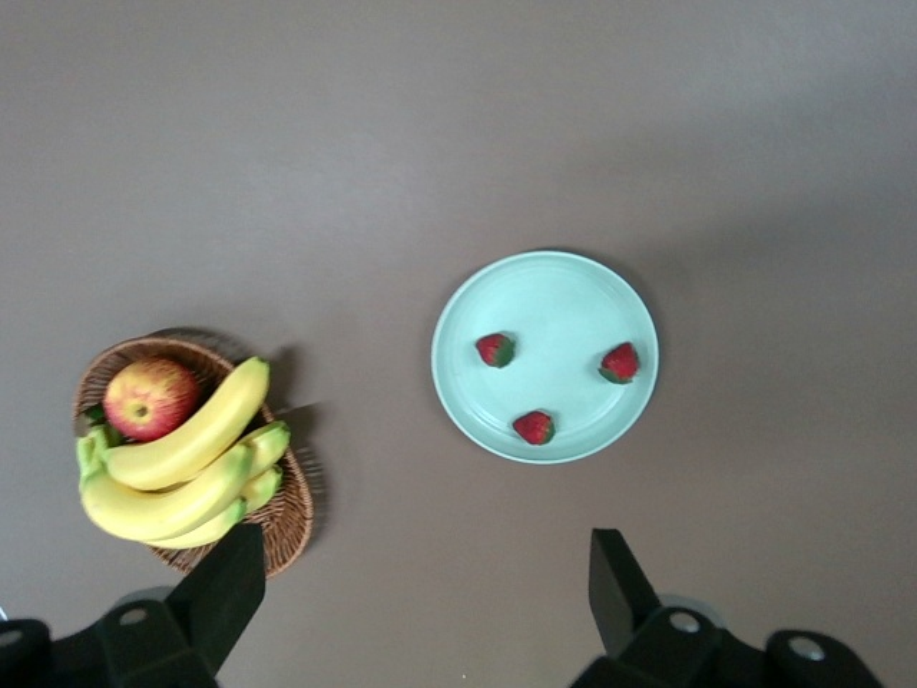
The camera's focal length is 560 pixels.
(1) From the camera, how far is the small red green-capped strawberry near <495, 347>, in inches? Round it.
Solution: 19 in
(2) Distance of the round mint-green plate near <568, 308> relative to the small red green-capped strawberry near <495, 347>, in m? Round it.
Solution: 0.08 m
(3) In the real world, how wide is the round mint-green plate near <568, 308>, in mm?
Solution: 198 mm
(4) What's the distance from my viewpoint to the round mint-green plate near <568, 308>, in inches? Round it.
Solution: 20 in
